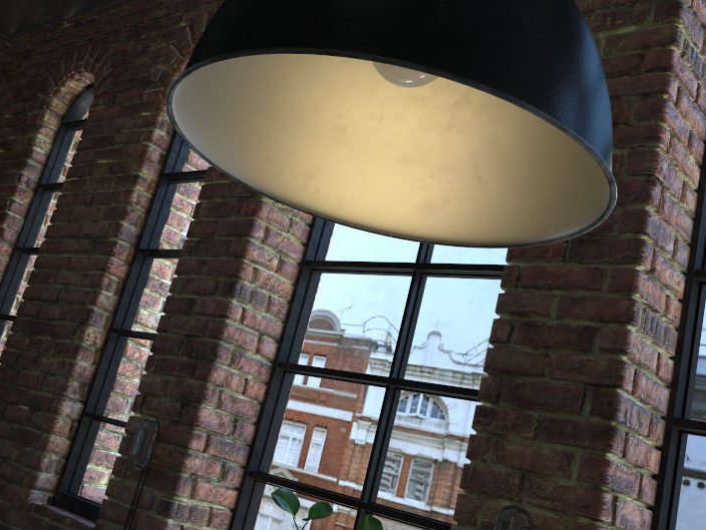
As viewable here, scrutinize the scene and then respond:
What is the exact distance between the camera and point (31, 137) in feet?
12.8

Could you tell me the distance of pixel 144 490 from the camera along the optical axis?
258 centimetres

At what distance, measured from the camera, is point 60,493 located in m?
2.99

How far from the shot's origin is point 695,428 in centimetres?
197

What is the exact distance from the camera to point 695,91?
2.12 m

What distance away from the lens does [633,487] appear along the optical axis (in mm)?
1874

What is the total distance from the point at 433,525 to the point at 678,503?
0.59 m

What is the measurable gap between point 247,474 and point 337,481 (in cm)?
32

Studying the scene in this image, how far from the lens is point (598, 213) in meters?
1.04

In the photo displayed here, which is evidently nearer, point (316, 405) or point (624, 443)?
point (624, 443)

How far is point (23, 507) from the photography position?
9.61 ft

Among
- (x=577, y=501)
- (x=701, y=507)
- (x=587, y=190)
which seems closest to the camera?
(x=587, y=190)

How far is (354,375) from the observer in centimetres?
258

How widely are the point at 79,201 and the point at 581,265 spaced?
2.16m

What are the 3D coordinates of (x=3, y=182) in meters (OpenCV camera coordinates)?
(-1.61, -0.38, 3.91)

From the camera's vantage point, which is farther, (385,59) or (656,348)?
(656,348)

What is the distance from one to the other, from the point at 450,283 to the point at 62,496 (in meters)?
1.53

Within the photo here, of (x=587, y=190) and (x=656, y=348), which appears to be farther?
(x=656, y=348)

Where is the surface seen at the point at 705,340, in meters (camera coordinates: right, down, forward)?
(0.78, 0.17, 2.05)

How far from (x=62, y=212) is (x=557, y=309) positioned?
223 centimetres

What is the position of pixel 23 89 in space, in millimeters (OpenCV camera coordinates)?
(-1619, -860, 4152)

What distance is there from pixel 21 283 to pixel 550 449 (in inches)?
105

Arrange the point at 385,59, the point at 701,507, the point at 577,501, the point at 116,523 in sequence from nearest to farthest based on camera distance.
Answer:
the point at 385,59
the point at 577,501
the point at 701,507
the point at 116,523
